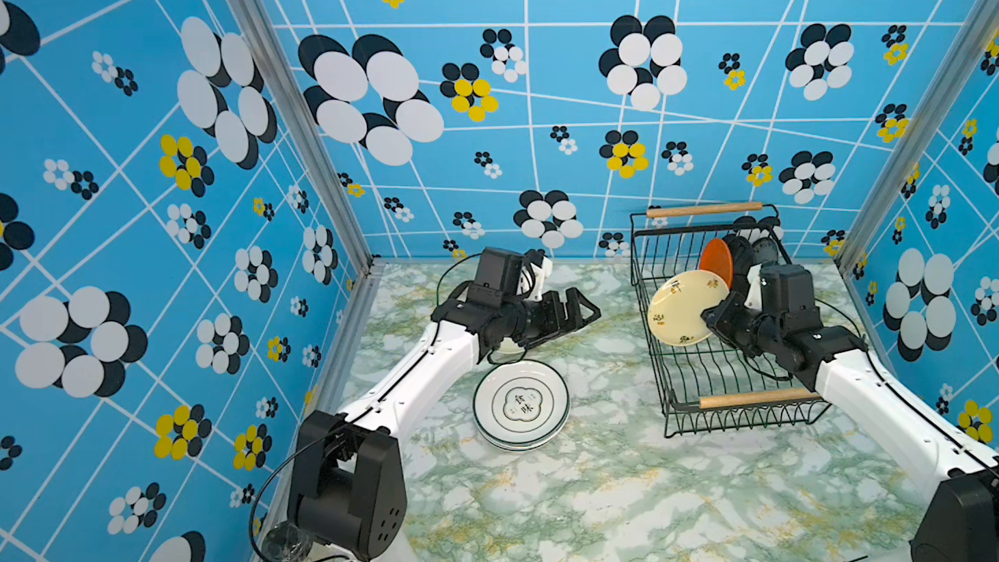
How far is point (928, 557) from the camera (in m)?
0.464
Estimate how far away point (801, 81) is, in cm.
93.1
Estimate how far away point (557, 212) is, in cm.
117.1
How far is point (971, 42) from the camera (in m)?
0.835
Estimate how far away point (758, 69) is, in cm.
91.7
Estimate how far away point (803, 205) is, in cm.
113.4
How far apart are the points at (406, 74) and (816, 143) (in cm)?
80.7
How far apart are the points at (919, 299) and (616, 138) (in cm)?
69.2
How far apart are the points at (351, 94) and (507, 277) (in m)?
0.544
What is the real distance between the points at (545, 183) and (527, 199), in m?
0.058
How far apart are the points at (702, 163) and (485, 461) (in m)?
0.745
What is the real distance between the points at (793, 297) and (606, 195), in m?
0.580
